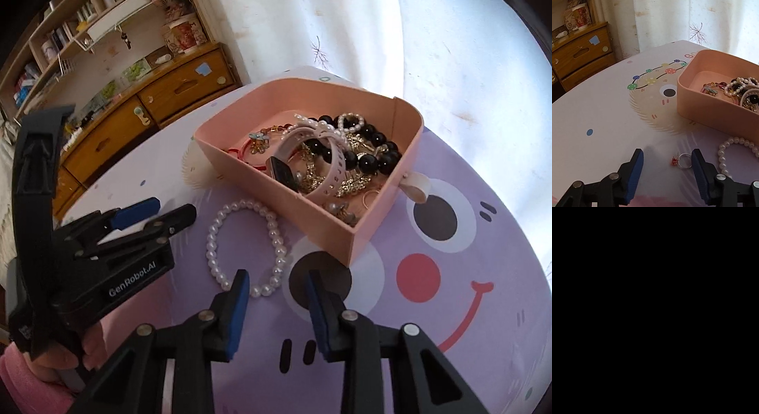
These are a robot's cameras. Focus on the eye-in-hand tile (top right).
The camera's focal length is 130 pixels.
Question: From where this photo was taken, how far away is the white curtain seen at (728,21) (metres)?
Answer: Around 0.215 metres.

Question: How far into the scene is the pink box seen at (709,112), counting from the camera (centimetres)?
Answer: Around 12.7 centimetres.

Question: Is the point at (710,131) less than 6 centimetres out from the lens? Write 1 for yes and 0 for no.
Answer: 0

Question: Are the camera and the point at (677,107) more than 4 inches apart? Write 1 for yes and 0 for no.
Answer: 1

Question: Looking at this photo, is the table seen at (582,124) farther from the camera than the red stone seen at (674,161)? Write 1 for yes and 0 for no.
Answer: 1

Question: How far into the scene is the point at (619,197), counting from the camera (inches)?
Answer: Around 2.2 inches.

